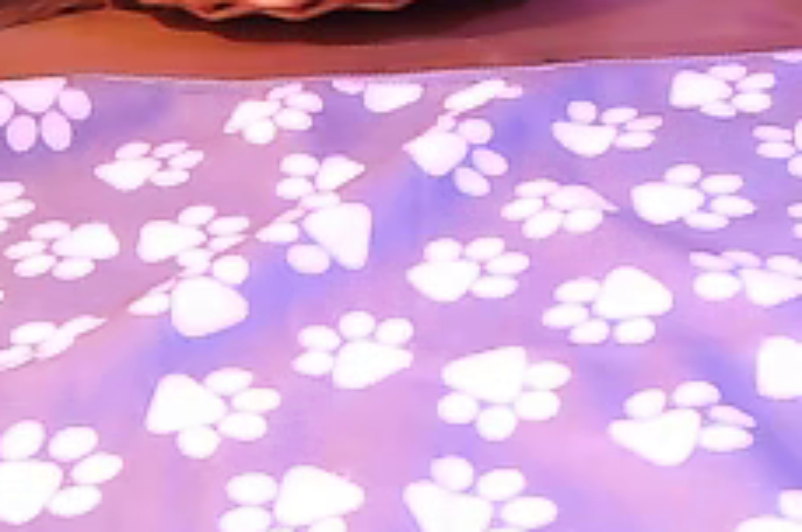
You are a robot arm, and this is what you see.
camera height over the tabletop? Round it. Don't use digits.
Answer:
Nine inches.
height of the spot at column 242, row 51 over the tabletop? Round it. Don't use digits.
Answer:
Zero inches.
